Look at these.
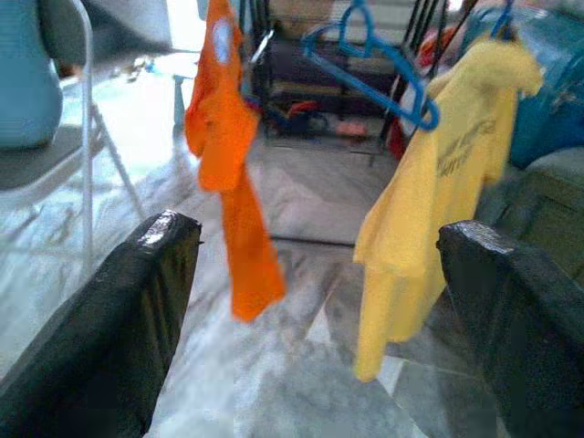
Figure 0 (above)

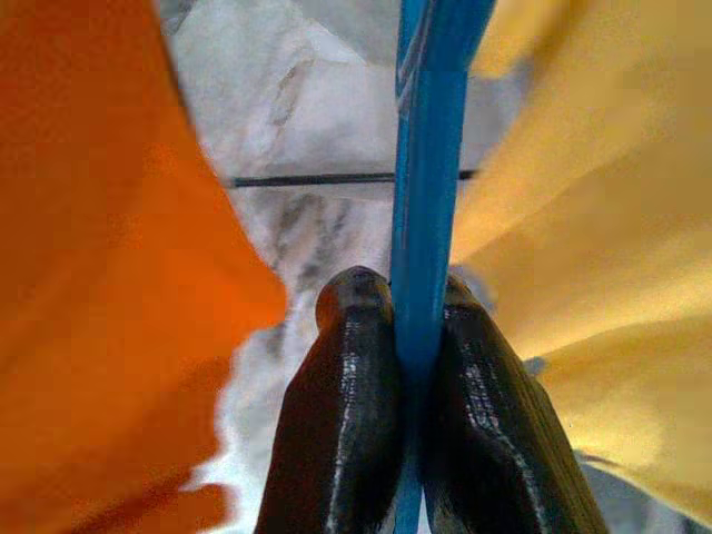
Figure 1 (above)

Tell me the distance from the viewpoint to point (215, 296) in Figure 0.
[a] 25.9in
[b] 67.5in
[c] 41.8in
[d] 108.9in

c

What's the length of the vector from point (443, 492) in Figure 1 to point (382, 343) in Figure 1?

0.9in.

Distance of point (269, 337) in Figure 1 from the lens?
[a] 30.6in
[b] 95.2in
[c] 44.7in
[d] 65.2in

a

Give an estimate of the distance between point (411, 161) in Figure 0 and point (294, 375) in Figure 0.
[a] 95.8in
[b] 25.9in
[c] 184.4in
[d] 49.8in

b

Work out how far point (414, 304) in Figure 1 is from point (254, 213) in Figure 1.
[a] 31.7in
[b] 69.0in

a

